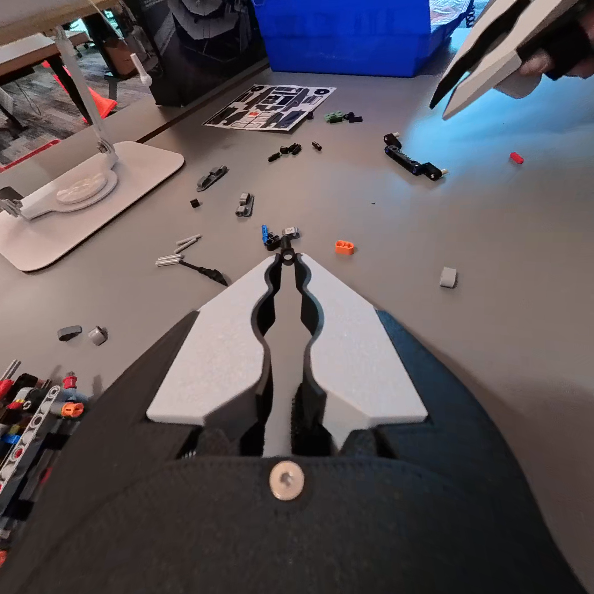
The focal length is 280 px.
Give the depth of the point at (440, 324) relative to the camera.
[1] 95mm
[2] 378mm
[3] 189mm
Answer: 3
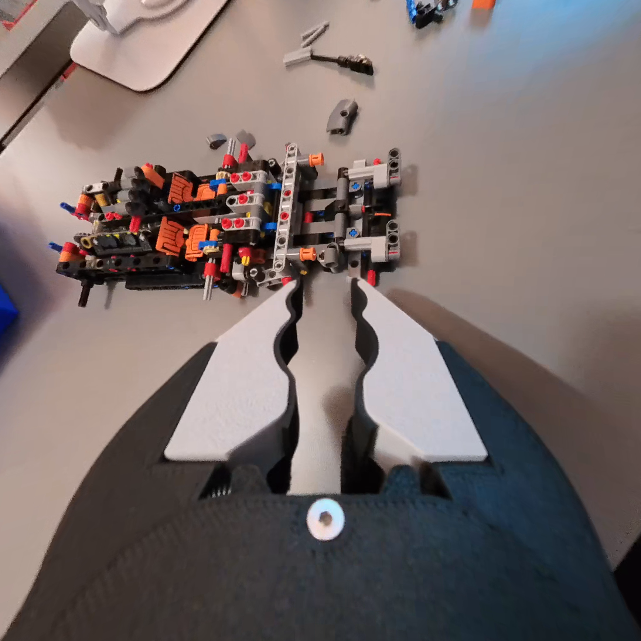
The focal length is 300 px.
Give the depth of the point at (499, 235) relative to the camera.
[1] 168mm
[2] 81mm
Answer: 1
